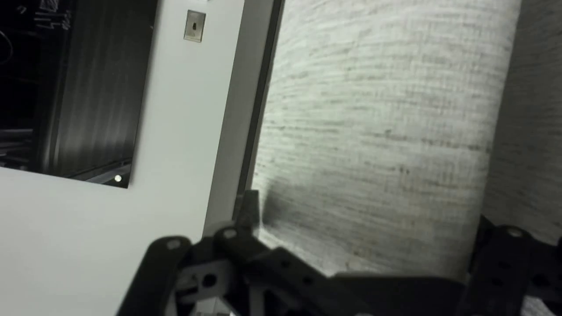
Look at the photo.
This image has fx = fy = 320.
What depth would a depth sensor at the camera report for the surface at (x=72, y=296)? Tell me briefly.
Answer:
Somewhere near 134 centimetres.
Quick one: depth of the surface at (x=127, y=113)? Tell me briefly.
Answer:
About 132 centimetres.
How distant is the surface at (x=295, y=275) from the surface at (x=224, y=98)? Tell me briefly.
Answer:
Close to 132 centimetres.
At what distance from the camera does the surface at (x=217, y=74) appear? Tell me briefly.
Answer:
About 135 centimetres.
